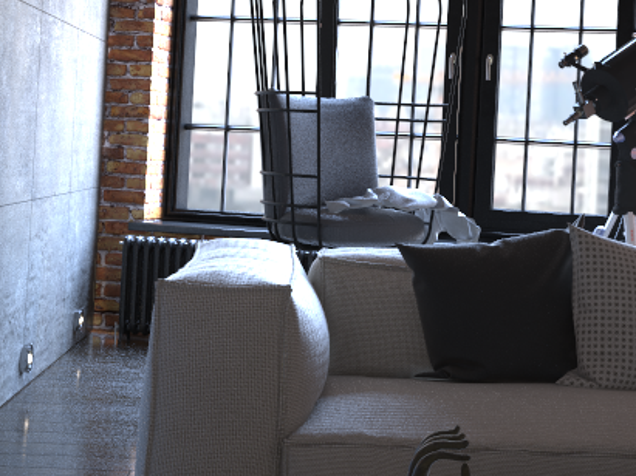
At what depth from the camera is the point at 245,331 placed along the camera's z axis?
2634 mm

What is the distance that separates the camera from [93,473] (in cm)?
382

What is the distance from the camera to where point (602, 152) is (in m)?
42.9

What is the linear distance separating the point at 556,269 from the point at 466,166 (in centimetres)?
303

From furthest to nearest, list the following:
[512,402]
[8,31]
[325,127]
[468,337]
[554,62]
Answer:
[554,62]
[325,127]
[8,31]
[468,337]
[512,402]

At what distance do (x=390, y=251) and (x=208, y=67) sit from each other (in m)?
40.9

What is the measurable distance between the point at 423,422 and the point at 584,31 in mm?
3653

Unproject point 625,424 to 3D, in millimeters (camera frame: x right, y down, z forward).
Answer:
(625, 378, 2783)

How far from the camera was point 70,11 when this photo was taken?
5.42 metres

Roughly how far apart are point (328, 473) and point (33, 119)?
2.57 metres

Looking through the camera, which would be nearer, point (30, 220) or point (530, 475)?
point (530, 475)

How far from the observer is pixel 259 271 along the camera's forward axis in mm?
2849

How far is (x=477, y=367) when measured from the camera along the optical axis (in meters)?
3.15

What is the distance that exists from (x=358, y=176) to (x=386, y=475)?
2300mm

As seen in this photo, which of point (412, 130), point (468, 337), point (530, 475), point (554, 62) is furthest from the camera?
point (554, 62)

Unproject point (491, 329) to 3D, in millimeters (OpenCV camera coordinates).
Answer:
(398, 211, 3154)

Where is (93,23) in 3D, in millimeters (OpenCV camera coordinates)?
(-971, -931, 5980)

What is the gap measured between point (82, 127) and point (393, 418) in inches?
134

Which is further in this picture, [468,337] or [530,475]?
[468,337]

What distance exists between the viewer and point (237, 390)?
104 inches

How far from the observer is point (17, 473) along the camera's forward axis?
3.79 m

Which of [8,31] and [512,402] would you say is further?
[8,31]

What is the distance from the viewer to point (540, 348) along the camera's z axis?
3156 mm
